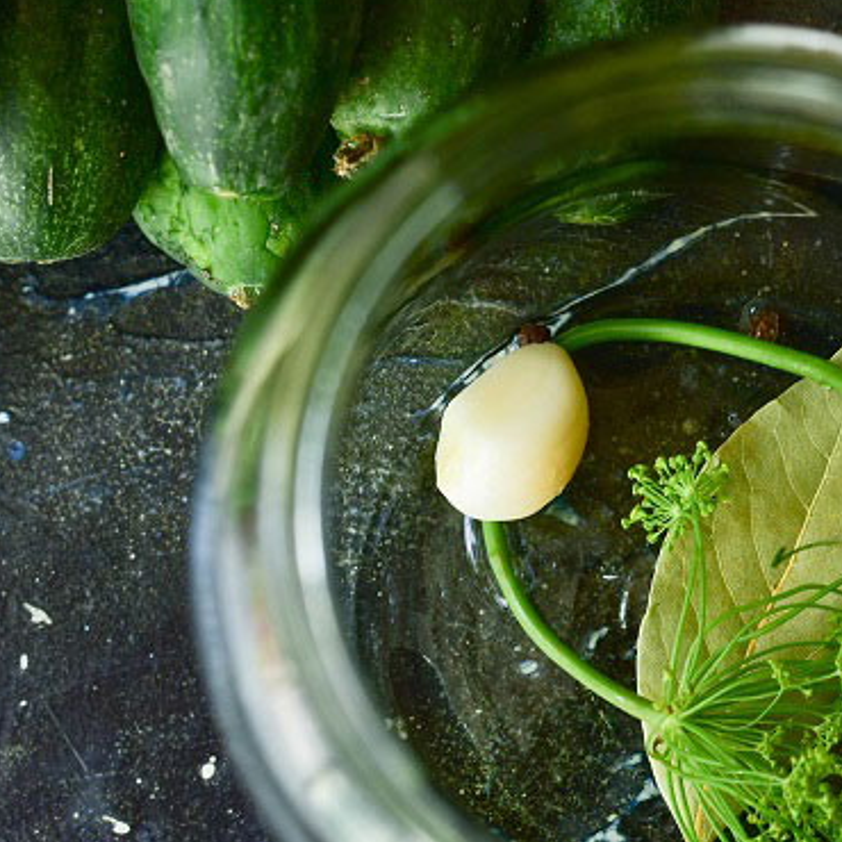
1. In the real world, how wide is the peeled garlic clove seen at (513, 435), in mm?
That'd be about 16mm.
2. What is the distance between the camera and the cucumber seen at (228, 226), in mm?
306mm, roughly.
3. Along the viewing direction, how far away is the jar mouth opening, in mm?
I'd say 240mm.
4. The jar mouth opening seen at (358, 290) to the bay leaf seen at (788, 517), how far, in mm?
Best guess: 65mm.
